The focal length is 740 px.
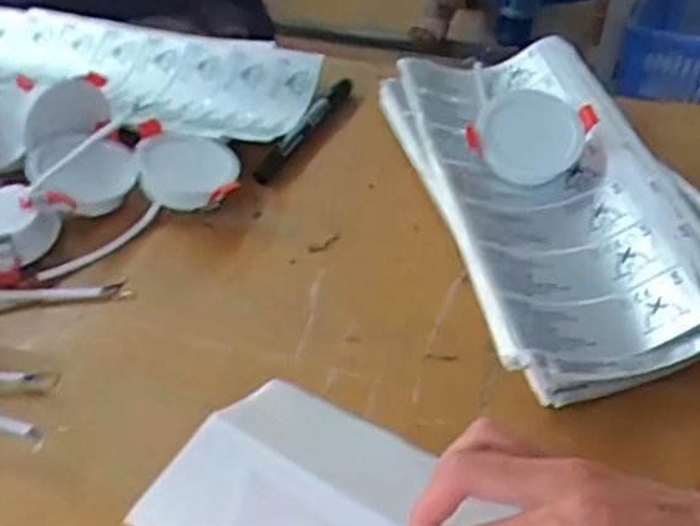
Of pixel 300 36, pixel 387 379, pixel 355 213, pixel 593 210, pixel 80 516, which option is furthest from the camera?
pixel 300 36

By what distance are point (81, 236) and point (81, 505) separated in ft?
0.685

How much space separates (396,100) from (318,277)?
0.183 m

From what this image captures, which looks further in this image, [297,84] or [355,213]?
[297,84]

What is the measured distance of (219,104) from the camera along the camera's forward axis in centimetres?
63.7

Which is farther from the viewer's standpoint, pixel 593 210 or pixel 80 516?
pixel 593 210

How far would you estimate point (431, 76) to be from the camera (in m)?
0.596

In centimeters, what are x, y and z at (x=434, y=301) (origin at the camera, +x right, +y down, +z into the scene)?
(5.5, 2.5, 47.7)

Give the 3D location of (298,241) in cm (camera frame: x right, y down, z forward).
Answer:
(-3.6, -1.5, 51.8)

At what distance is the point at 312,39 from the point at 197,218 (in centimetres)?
155.2

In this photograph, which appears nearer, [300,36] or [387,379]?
[387,379]

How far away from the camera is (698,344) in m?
0.402

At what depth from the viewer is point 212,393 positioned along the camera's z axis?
1.441ft

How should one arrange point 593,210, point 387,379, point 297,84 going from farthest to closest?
point 297,84 → point 593,210 → point 387,379

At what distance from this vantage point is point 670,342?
407mm

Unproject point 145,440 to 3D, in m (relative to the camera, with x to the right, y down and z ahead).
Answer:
(-0.115, 0.100, 0.419)

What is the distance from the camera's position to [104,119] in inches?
22.72

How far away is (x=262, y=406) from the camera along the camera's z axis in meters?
0.397

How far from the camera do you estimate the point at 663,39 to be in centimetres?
167.1

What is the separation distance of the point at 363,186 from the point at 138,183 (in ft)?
0.542

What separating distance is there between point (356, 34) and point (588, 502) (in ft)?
6.087

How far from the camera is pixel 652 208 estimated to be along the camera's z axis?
464 mm

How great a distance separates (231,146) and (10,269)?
178 mm
